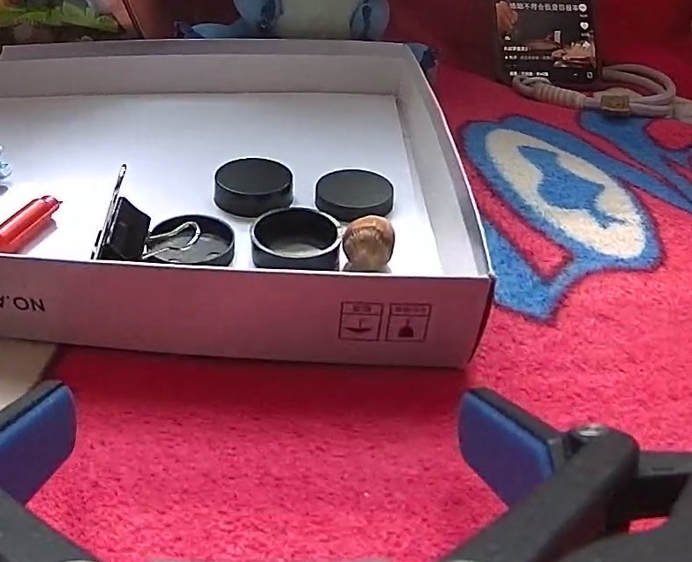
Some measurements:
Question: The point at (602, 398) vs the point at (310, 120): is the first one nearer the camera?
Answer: yes

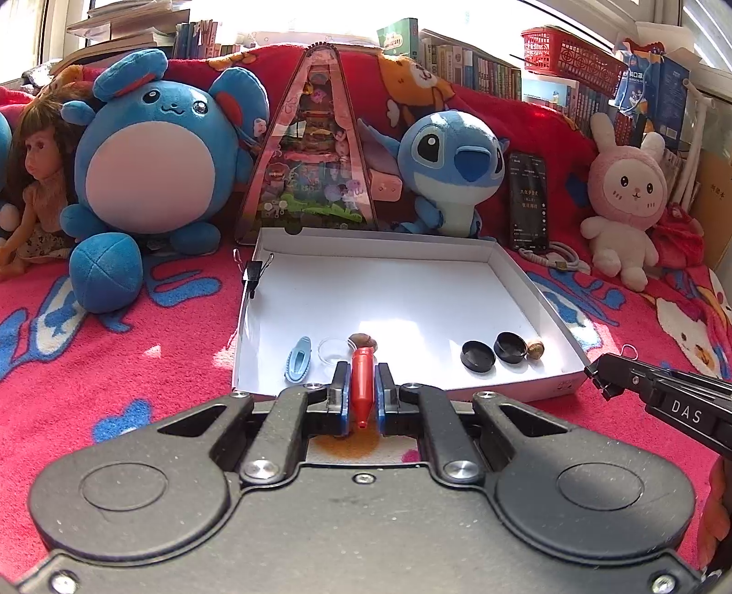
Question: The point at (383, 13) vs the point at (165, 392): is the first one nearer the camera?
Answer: no

